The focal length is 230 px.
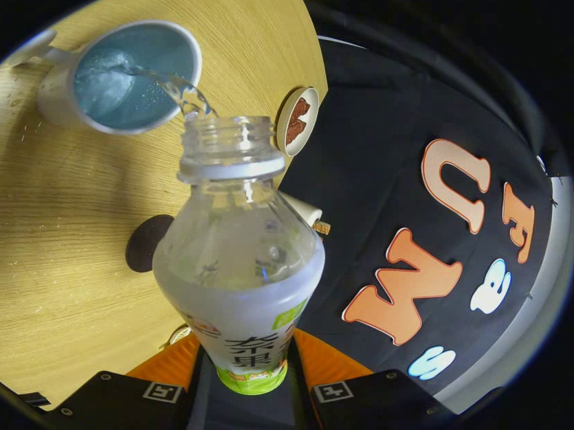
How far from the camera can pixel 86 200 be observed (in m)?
0.183

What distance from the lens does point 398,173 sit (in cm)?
65.2

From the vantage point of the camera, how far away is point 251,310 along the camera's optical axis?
60 millimetres

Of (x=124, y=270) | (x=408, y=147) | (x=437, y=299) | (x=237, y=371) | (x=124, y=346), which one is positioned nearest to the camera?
(x=237, y=371)

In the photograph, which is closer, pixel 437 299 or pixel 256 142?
pixel 256 142

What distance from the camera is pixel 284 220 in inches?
2.97

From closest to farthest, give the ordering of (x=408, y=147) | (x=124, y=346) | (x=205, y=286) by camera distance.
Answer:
(x=205, y=286), (x=124, y=346), (x=408, y=147)

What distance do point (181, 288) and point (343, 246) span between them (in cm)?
63.2

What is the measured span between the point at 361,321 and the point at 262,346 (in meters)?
0.654

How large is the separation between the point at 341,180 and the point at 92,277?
68.6cm

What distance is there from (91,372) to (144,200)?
50.9 centimetres

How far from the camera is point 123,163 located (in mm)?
215

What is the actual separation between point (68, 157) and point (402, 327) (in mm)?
875

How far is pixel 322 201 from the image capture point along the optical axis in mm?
691

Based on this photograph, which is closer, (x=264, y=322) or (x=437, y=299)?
(x=264, y=322)

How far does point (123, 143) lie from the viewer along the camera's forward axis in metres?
0.202

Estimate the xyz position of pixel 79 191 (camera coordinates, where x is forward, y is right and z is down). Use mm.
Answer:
(170, -226, -39)

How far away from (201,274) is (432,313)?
2.554 ft

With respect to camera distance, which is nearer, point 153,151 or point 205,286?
point 205,286

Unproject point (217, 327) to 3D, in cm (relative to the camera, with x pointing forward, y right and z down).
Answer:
(6.4, -2.2, 4.4)

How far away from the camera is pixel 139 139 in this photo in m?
0.223

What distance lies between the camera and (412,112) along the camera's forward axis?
26.04 inches

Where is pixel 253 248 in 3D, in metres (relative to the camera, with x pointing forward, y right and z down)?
(0.066, -0.010, 0.011)
